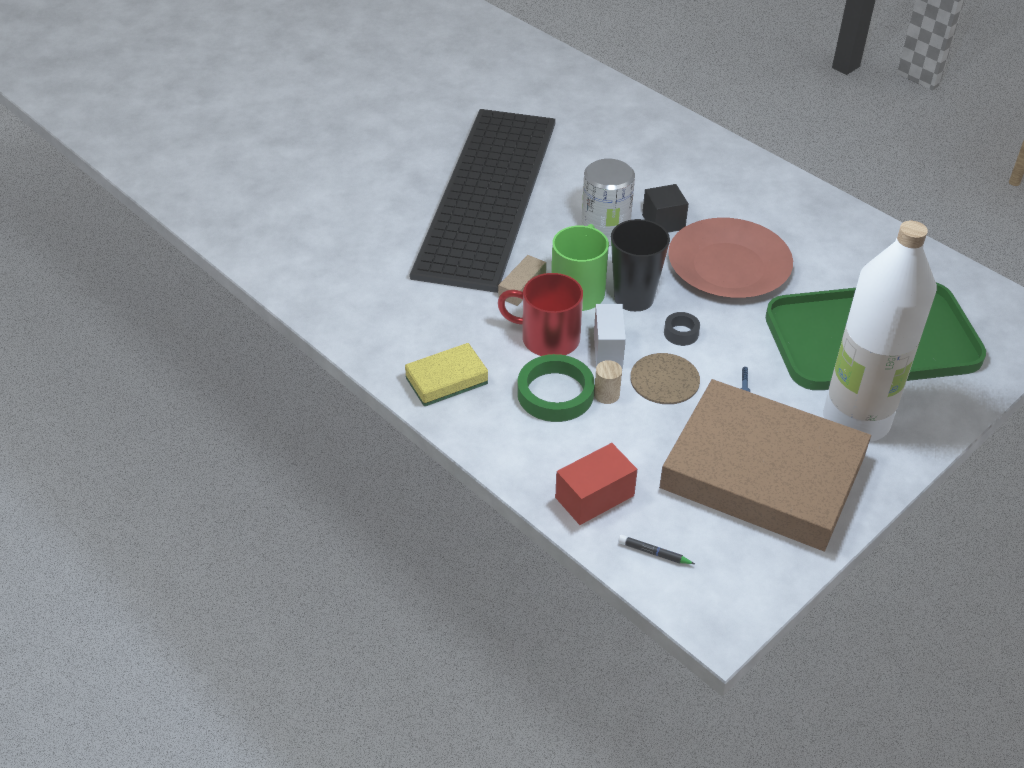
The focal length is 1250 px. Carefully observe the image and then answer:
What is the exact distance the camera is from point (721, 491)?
1486mm

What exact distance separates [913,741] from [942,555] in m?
0.404

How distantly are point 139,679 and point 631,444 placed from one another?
1.052 metres

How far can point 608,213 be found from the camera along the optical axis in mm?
1815

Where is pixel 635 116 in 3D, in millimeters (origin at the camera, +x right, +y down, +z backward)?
(208, -451, -2101)

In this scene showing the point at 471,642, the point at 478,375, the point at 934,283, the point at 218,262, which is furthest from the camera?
the point at 471,642

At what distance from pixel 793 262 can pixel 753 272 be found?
2.73 inches

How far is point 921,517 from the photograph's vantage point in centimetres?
239.0

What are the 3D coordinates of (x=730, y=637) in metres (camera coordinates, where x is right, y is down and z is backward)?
(0.243, 0.282, -1.388)

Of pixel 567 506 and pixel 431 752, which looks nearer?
pixel 567 506

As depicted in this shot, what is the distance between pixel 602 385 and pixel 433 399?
0.221m

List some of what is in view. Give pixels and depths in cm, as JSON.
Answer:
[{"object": "block", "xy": [609, 333], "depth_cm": 165.0}]

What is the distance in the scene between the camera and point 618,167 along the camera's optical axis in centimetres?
181.5

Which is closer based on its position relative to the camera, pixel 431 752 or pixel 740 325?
pixel 740 325

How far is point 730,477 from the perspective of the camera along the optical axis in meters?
1.495

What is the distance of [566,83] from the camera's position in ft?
7.121

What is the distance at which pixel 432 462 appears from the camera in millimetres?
2479

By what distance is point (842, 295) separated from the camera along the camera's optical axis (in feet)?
5.821
